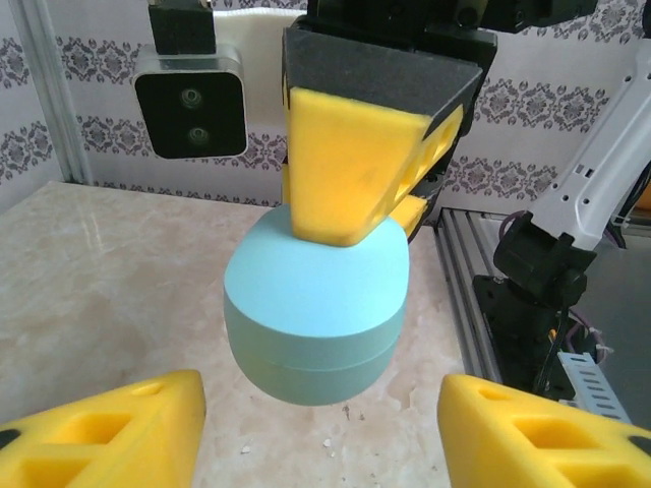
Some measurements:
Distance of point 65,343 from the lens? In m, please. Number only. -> 0.435
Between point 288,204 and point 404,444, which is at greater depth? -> point 404,444
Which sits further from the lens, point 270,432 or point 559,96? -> point 559,96
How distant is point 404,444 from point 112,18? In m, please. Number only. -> 0.751
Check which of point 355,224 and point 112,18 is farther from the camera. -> point 112,18
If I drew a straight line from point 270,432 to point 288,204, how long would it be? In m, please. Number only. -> 0.319
